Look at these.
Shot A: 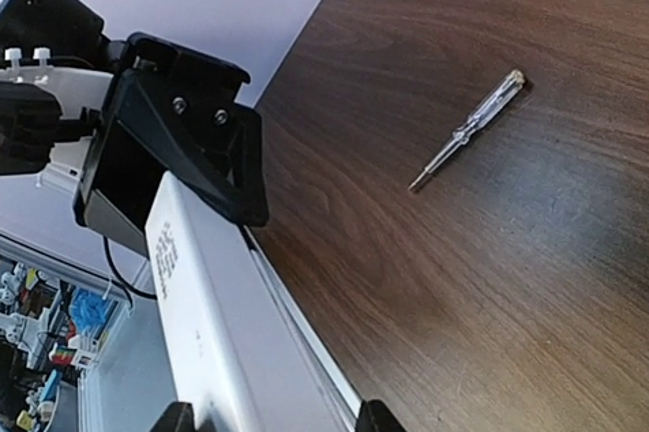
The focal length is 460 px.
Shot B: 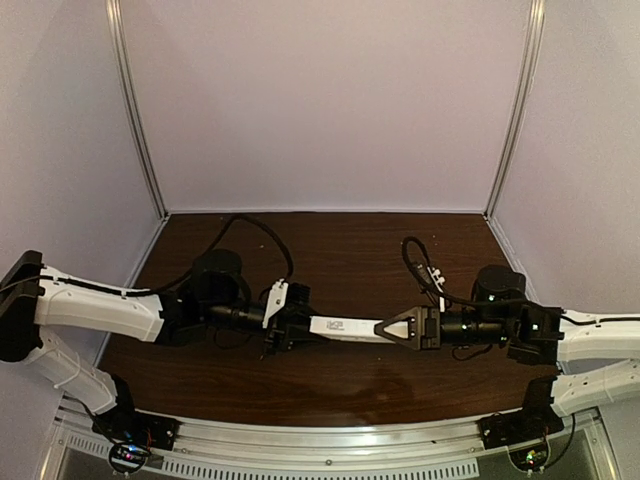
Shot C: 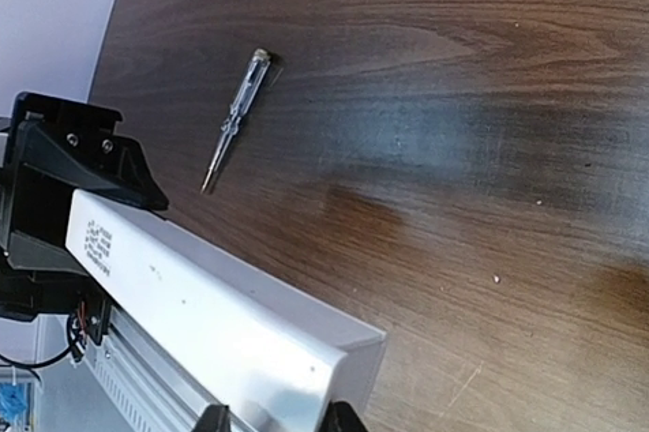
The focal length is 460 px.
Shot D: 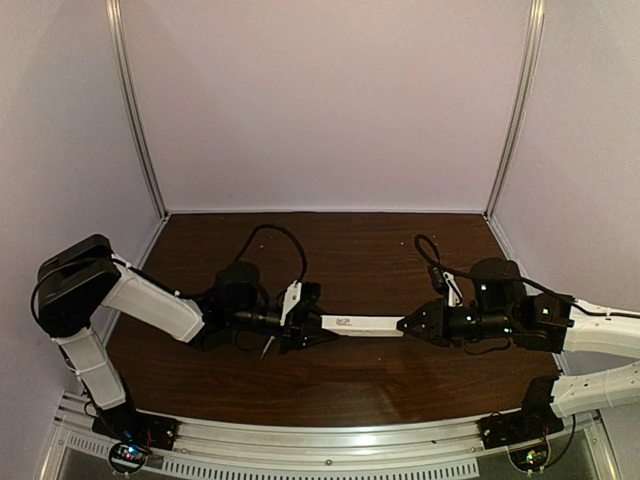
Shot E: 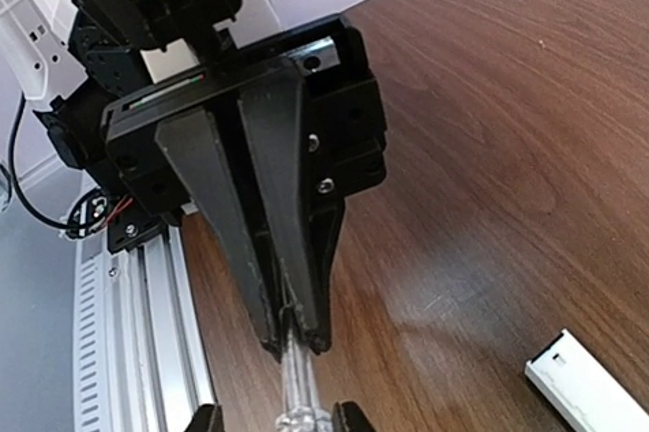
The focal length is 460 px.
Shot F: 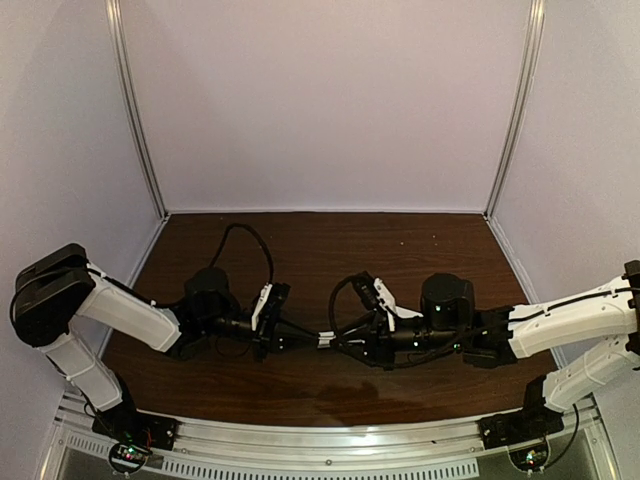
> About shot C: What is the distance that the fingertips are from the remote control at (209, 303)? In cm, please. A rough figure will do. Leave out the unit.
4
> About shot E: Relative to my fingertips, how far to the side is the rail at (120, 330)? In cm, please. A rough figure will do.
left by 13
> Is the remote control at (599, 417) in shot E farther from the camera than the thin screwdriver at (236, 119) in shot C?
no
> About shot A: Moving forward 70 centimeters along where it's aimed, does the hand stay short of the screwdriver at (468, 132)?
no
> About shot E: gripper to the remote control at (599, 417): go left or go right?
right
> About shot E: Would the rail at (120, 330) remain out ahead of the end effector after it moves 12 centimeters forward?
yes
